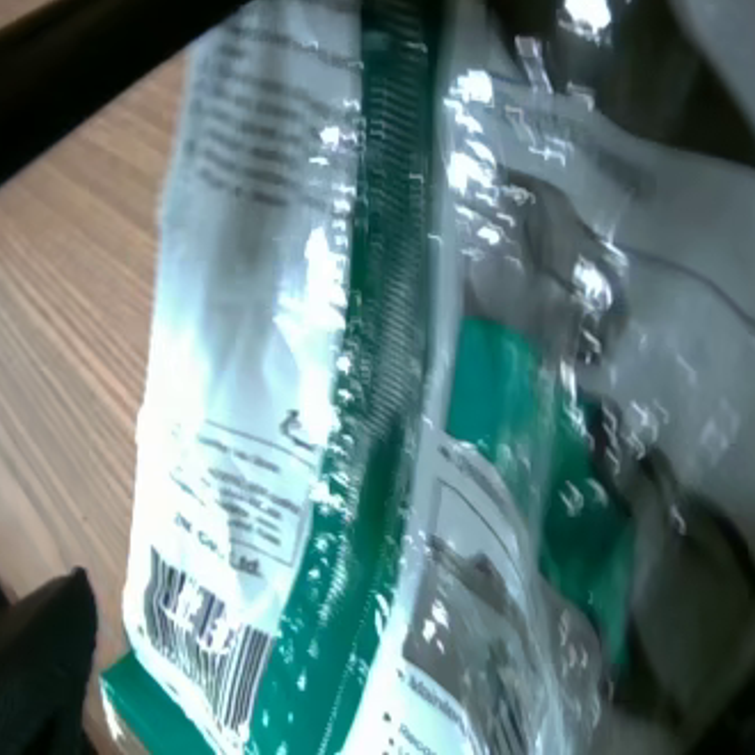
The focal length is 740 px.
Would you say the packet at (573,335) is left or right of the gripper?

right

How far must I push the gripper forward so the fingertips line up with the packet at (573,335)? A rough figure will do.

1cm

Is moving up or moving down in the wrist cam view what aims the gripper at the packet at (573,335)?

up

